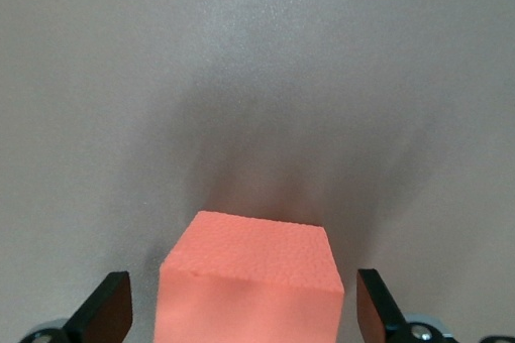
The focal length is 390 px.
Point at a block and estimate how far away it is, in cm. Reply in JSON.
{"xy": [250, 295], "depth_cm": 12.5}
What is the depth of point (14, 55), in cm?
17.2
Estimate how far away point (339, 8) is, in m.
0.169
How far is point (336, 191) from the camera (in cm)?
17.9
